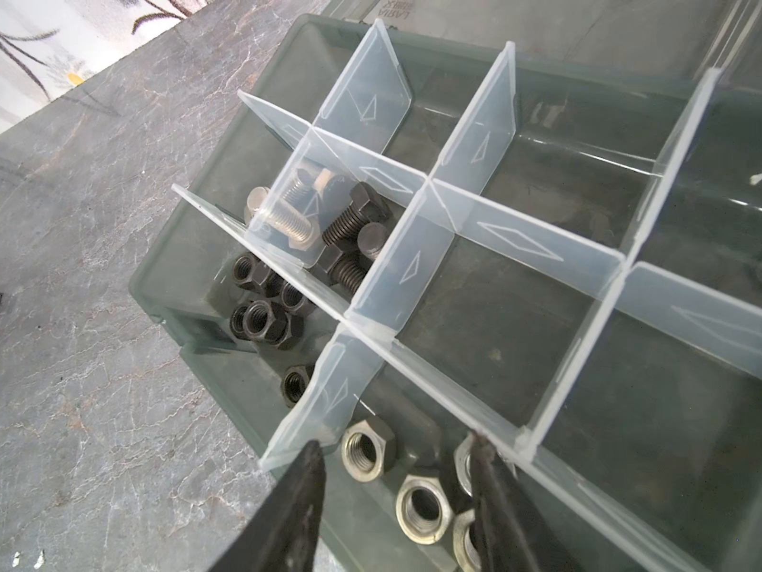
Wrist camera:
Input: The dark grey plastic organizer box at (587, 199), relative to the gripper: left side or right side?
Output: Right.
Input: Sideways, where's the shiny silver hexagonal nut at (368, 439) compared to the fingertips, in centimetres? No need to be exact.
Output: 1 cm left.
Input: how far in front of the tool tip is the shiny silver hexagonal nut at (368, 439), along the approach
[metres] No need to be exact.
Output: About 0.05 m.
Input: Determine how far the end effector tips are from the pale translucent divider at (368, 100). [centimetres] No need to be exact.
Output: About 17 cm.
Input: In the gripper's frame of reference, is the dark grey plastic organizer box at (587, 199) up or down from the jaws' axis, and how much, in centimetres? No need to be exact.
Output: 5 cm up.
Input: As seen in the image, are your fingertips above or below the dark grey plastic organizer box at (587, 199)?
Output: Below.
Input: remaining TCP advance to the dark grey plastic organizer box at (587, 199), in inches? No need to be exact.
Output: About 4 in.
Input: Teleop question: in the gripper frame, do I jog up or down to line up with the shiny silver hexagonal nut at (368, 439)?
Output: Down.
